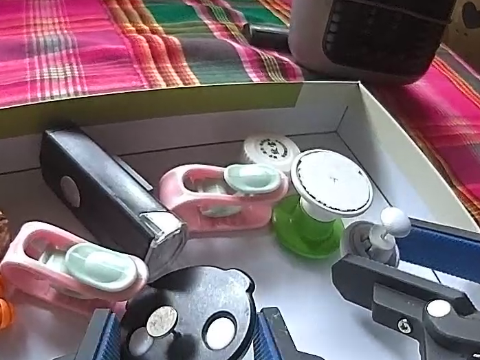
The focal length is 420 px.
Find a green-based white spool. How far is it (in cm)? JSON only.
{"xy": [323, 191], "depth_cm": 15.0}
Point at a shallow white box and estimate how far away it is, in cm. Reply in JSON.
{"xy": [366, 112], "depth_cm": 20.0}
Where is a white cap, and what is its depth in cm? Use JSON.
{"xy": [272, 150], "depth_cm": 18.0}
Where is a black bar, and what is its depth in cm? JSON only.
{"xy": [111, 191], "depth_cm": 14.0}
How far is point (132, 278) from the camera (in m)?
0.13
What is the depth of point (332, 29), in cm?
23.5
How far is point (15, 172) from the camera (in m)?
0.17
